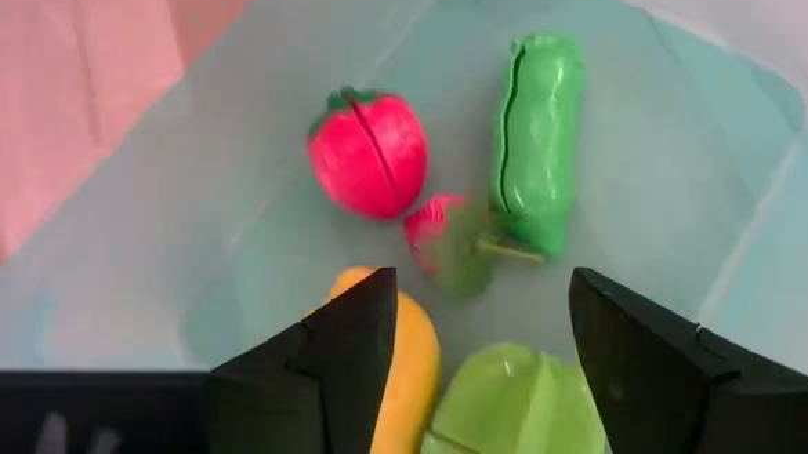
If the green pod located at (x=537, y=138) were knocked straight sideways toward the closer of the photo's left and right edges, which edge would it head for, left or right?
Answer: Right.
If a vertical crop line were drawn between the red fruit located at (x=369, y=153) and the green pod located at (x=537, y=138), which side, left or right, should you keep to retain the red fruit located at (x=369, y=153)?
Answer: Left.
